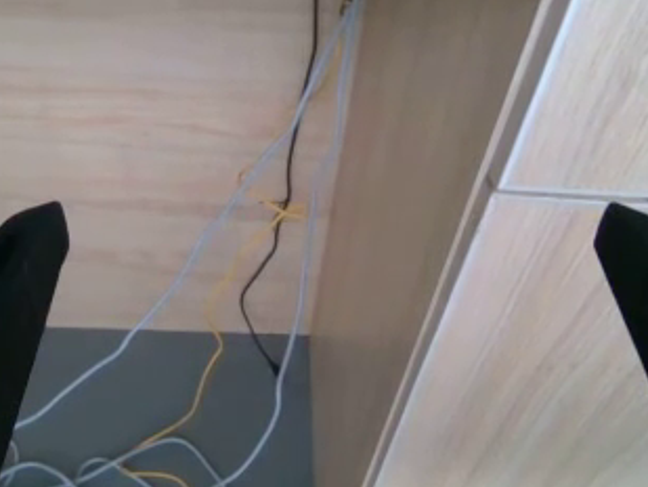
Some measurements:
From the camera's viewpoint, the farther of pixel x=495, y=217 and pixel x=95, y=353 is pixel x=95, y=353.
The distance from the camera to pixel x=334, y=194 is 1.03 m.
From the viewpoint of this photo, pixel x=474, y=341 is 0.50 m away.
